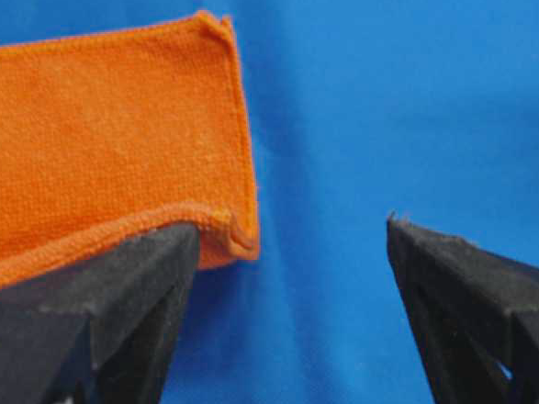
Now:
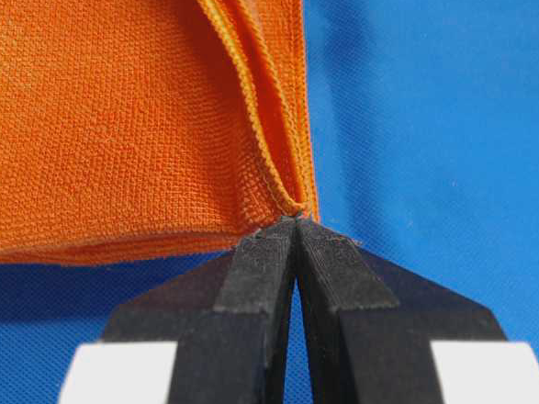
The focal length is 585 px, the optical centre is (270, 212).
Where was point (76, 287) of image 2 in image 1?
out of view
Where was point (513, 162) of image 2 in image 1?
hidden
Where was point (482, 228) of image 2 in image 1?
hidden
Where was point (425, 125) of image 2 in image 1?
[372, 255]
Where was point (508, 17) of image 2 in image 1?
[454, 132]
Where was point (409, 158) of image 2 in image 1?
[356, 291]
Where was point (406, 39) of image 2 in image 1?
[349, 164]
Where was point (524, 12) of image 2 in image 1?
[470, 125]
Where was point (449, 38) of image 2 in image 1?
[393, 159]
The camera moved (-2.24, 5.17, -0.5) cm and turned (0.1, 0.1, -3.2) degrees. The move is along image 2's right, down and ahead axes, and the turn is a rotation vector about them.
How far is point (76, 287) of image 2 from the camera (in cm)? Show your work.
Match in image 1: out of view, so can't triangulate
Depth by eye ≈ 20.5 cm
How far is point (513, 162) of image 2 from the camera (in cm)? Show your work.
Match in image 1: hidden, so can't triangulate
Depth by eye ≈ 22.2 cm
